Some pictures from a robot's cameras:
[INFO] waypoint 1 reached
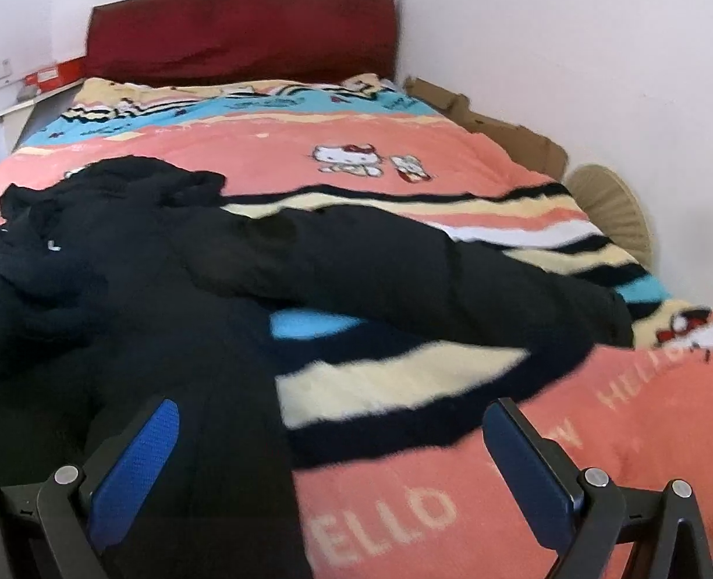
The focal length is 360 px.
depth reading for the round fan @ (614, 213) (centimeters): 53.3
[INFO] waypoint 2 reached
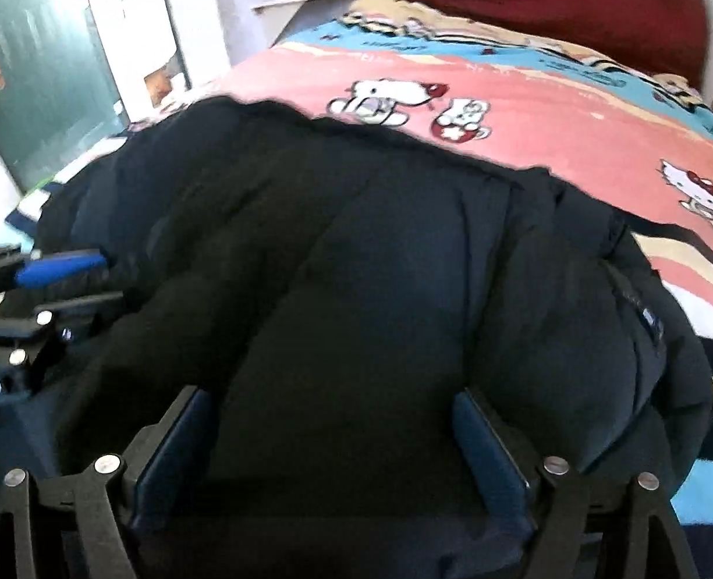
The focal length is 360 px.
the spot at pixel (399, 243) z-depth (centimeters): 14.0
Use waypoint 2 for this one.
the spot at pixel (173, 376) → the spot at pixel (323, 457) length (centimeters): 6.4
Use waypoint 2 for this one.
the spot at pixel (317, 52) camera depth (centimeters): 79.9
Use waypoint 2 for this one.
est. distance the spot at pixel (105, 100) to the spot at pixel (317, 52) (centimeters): 146.2
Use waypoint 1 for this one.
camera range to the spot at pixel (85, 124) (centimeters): 90.3
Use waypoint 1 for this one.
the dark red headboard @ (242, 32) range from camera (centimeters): 121.3
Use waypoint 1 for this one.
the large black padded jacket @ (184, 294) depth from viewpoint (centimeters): 30.4
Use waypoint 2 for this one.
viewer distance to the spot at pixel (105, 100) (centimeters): 140.8
